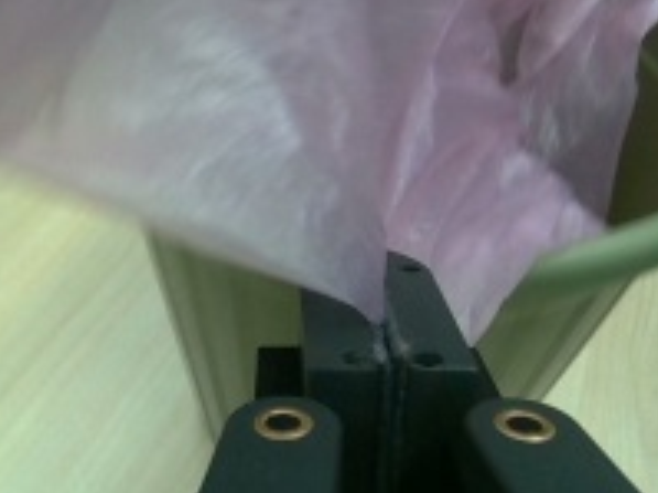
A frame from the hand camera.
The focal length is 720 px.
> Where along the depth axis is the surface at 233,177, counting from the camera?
119 mm
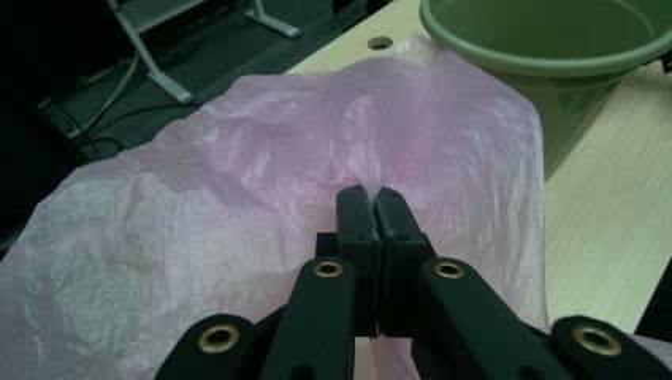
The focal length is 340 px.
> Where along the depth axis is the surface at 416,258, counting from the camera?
80 mm
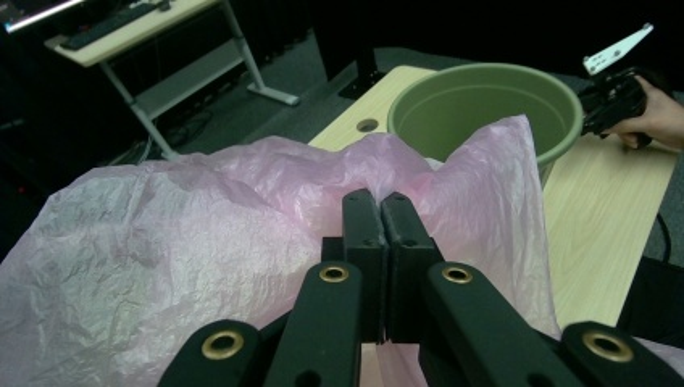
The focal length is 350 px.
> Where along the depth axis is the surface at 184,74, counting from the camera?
2013 mm
